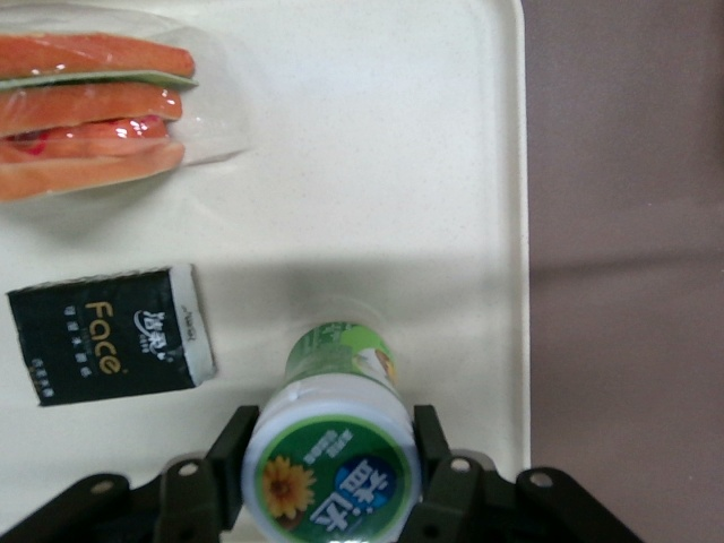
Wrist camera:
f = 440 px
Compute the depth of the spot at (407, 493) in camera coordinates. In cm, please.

12.8 cm

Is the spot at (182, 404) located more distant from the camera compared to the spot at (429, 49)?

Yes

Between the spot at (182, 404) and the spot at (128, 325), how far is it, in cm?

5.8 cm

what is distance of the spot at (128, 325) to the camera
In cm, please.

18.2 cm

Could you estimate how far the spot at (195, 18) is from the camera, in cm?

18.7 cm

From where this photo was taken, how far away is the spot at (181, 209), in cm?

20.2 cm

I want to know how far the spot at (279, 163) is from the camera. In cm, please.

19.7 cm

